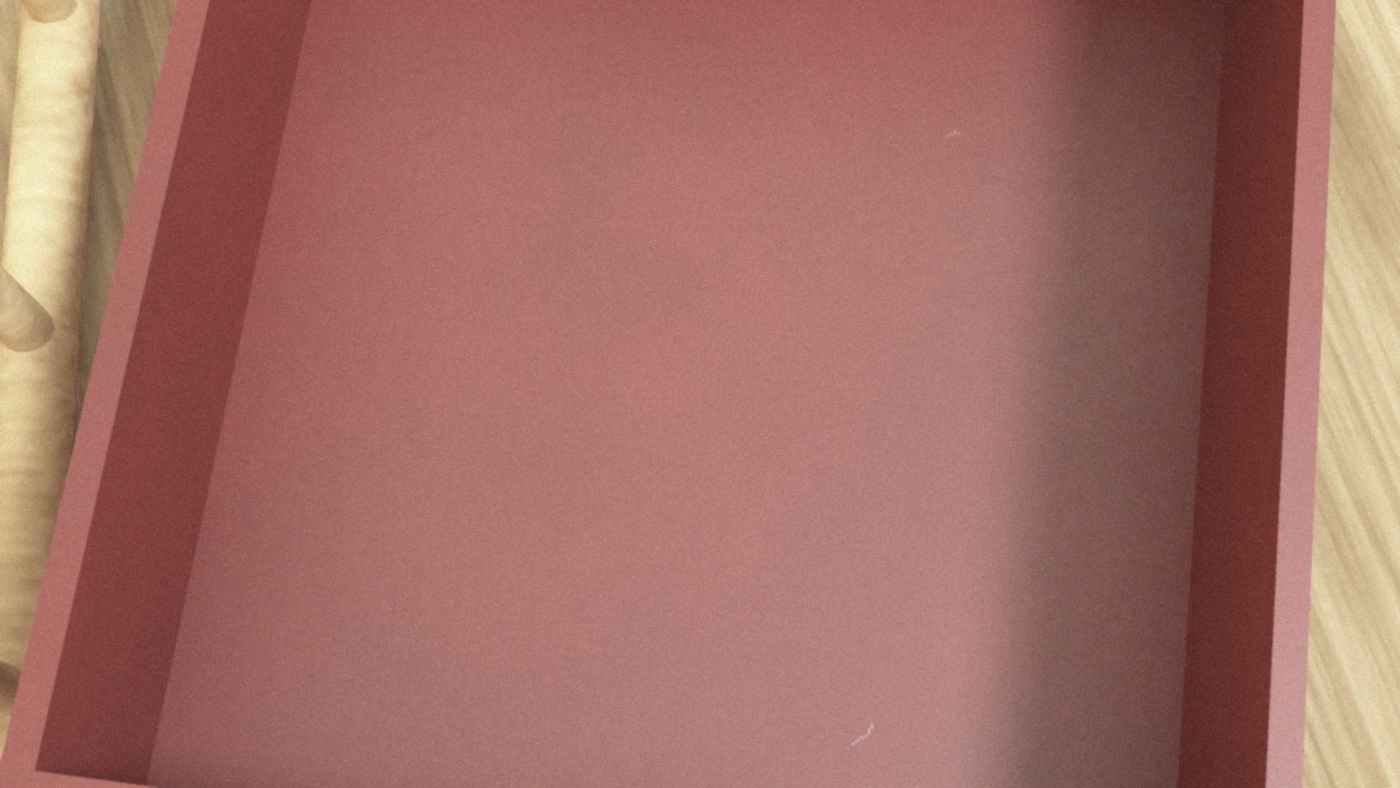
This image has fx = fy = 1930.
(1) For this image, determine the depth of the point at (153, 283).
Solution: 23.6 centimeters
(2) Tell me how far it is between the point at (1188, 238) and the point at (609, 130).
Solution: 8.6 centimeters
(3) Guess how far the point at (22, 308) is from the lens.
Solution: 25.6 centimeters
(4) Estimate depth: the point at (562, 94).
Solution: 28.8 centimeters
